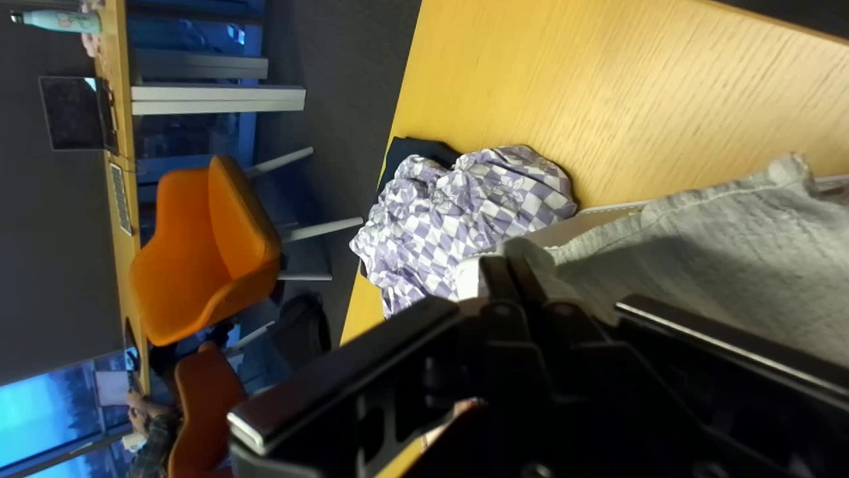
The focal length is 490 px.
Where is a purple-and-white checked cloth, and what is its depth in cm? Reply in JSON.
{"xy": [446, 211], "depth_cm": 43.6}
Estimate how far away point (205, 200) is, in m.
2.112
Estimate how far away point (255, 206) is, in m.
1.837
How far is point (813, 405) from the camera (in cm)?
9.0
